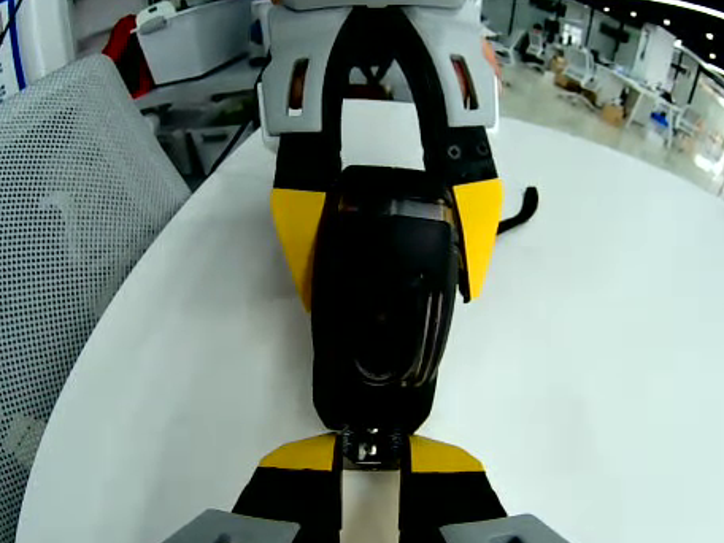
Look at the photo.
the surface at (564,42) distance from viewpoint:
340.0 cm
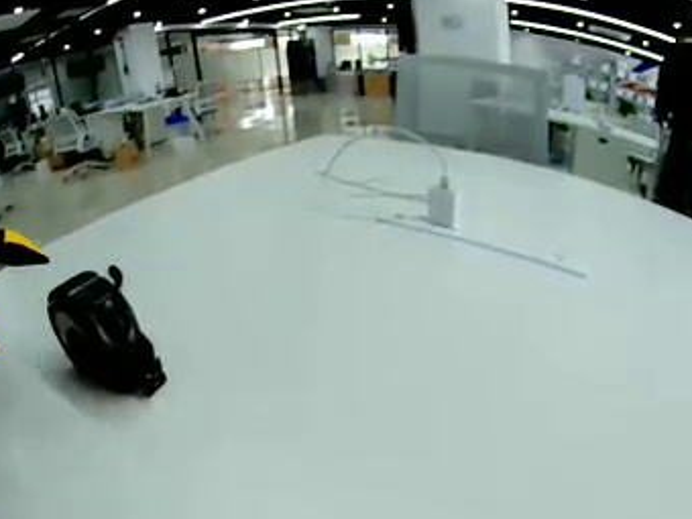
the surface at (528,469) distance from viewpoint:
24.3 cm
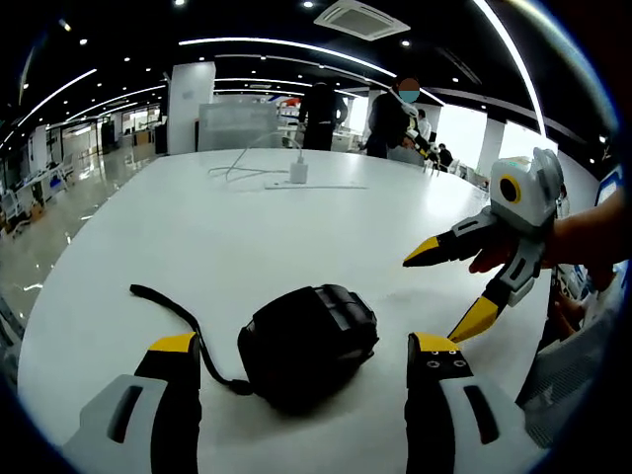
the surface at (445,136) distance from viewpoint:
463.9 cm
